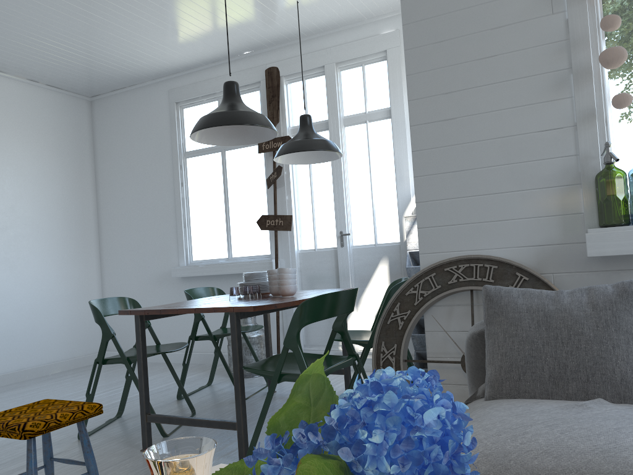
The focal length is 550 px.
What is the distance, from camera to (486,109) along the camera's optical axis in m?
2.98

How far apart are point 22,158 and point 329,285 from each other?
160 inches

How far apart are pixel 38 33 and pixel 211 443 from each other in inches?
237

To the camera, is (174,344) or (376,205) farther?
(376,205)

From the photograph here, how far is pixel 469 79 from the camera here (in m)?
3.02

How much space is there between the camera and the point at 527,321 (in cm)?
231

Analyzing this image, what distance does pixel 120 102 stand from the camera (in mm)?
7427

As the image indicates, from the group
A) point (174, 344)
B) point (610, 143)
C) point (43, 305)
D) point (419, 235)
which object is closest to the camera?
point (610, 143)

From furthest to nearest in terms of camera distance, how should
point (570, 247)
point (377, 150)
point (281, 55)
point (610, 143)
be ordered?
point (281, 55)
point (377, 150)
point (570, 247)
point (610, 143)

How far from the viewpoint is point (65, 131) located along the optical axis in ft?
23.9

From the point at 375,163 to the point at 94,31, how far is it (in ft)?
10.5

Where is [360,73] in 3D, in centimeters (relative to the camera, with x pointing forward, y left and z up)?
(590, -48, 187)

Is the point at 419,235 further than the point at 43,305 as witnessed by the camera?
No

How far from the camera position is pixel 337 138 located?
595 centimetres

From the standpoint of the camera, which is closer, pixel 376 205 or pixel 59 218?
pixel 376 205

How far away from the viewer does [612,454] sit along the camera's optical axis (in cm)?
162

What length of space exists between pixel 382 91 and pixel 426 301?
3360mm

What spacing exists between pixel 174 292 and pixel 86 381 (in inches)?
57.9

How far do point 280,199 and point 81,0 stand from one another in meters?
2.74

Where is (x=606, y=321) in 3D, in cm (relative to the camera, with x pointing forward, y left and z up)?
(218, -115, -29)

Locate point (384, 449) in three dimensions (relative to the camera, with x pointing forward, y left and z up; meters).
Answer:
(0.38, -0.05, -0.14)

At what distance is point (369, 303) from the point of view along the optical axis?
231 inches

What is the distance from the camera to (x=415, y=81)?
124 inches
